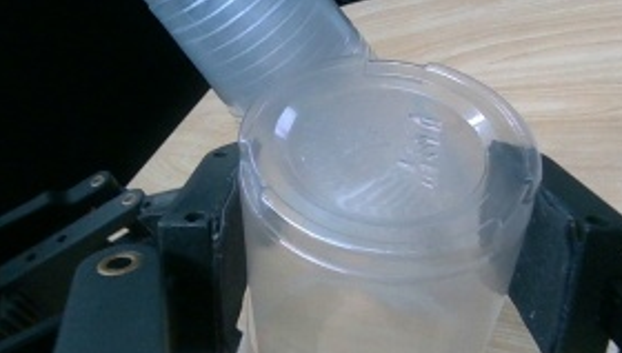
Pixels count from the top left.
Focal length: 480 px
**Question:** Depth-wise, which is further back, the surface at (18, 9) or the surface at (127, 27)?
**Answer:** surface at (127, 27)

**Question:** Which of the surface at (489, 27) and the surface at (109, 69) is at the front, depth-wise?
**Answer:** surface at (489, 27)

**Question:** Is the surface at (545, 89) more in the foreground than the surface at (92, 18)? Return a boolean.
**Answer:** true

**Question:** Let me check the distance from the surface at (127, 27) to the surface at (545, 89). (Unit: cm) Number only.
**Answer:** 89.1

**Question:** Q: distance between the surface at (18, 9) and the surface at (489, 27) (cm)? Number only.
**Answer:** 80.9

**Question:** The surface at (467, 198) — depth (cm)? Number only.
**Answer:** 8.2

